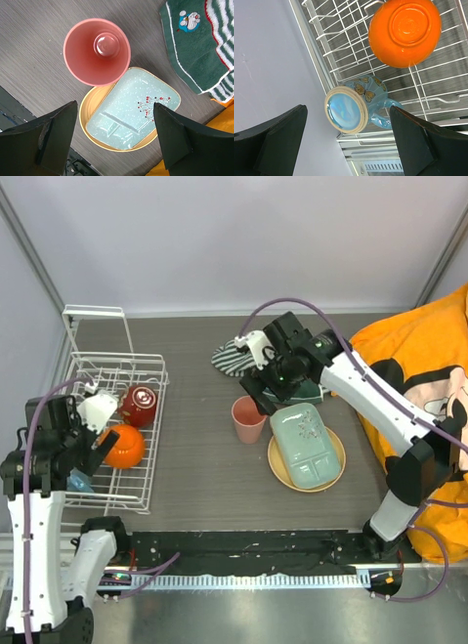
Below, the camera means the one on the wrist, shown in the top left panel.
How far left or right should I steer the arm to line up with the green striped cloth at [190, 48]? -> Right 13.3 centimetres
By how much, and which way, is the pale green tray at [131, 110] off to the side of the gripper? -> Right 3.5 centimetres
The tan plate at [87, 112], left or right of the fingertips, and how much? -> Left 7.1 centimetres
In this wrist-cam shot, is the pink cup at [97, 51] on the left or the right side of the fingers? -> Left
What's the range from the camera to the green striped cloth at [190, 48]? -> 25.6 centimetres
Teleop check — nudging the hand 30 centimetres forward, would it still be short of the pink cup at [97, 51]? Yes or no? -> No
